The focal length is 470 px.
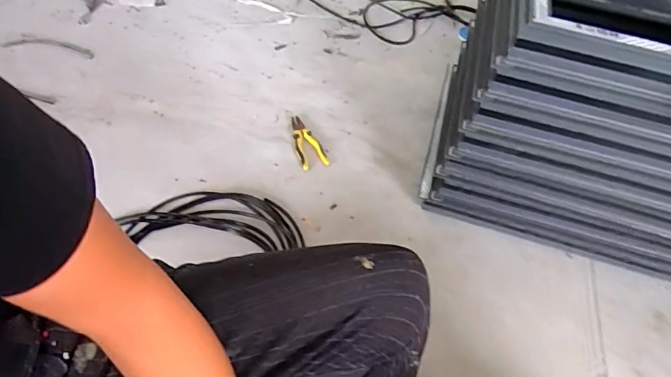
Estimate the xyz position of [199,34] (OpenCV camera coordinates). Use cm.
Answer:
(-43.0, -48.5, 148.0)

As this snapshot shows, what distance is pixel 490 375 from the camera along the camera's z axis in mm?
987

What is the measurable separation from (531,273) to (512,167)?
0.815 feet

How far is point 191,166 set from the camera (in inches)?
46.39

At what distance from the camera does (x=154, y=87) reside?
1317 millimetres

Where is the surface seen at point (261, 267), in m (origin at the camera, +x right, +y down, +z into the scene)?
(-0.080, 0.086, 0.510)

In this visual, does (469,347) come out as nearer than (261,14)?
Yes

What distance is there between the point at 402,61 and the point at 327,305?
1.180 m

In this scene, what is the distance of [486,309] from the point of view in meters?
1.034

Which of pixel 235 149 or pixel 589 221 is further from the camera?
pixel 235 149

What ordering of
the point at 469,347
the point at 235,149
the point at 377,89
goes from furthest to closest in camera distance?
the point at 377,89
the point at 235,149
the point at 469,347

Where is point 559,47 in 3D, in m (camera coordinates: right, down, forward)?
(0.369, -0.233, 0.781)

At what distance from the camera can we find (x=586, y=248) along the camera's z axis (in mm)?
1117

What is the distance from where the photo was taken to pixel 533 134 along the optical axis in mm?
930

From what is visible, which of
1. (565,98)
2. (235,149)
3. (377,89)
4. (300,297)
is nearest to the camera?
(300,297)

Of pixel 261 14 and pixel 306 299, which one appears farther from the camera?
pixel 261 14

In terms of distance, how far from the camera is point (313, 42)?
1521mm

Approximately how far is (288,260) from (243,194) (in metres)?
0.660

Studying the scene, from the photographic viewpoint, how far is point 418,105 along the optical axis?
53.69 inches

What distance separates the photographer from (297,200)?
119.0 centimetres

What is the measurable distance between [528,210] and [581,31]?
17.42 inches

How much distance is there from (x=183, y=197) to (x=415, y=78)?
0.773 metres

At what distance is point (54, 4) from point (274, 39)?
0.679 m
